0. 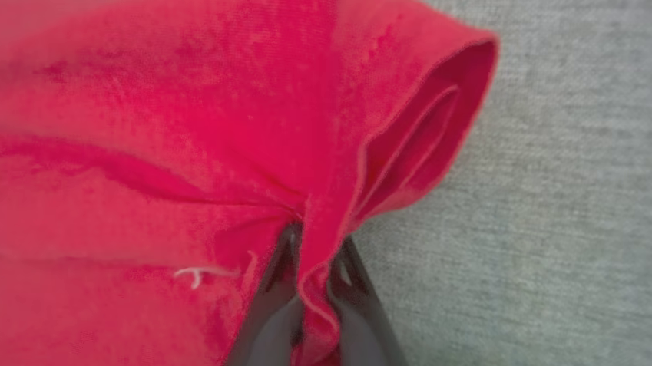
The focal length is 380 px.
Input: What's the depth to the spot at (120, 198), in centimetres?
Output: about 10.6 cm
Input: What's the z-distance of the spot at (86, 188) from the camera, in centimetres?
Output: about 10.9 cm
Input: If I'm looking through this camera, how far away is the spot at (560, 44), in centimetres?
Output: about 8.3 cm
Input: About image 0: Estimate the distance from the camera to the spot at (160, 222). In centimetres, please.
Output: about 10.4 cm
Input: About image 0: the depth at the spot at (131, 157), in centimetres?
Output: about 10.7 cm
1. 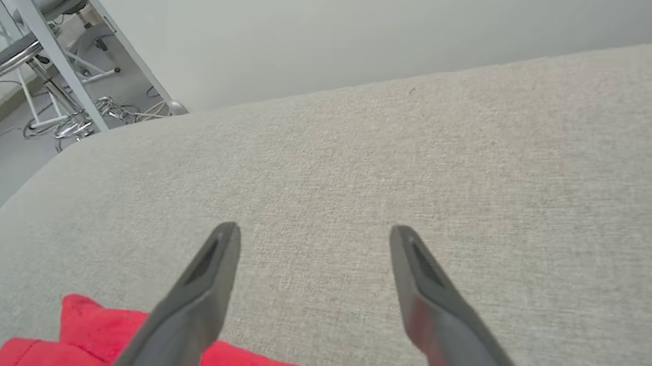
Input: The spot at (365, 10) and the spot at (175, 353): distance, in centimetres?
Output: about 56.9 cm
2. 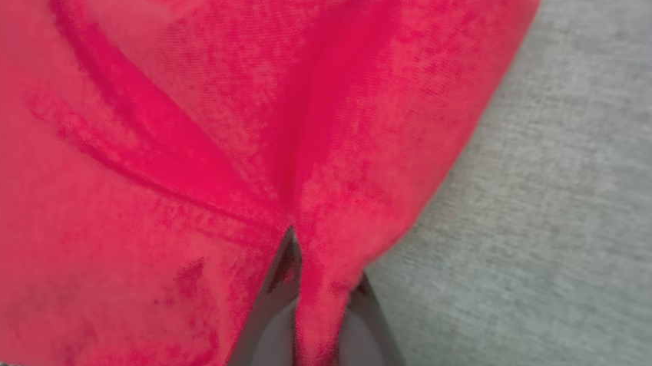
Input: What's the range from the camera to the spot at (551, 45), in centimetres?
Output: about 9.2 cm
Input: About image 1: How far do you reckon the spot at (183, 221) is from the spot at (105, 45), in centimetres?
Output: about 307.3 cm
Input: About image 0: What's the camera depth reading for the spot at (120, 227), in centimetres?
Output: about 10.6 cm
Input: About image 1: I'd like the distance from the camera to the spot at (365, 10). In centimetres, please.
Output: about 55.6 cm
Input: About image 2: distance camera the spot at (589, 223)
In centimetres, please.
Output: about 8.6 cm
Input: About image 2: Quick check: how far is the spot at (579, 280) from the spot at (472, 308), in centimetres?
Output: about 2.4 cm
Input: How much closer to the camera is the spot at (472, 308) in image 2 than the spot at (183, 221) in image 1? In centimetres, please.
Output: 22.6 cm
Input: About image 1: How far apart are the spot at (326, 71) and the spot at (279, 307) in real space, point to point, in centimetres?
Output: about 51.5 cm
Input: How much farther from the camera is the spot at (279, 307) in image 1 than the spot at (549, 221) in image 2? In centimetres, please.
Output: 13.7 cm
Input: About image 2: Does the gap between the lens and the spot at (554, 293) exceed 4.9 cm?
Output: yes
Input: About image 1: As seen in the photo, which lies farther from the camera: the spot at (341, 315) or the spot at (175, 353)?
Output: the spot at (341, 315)
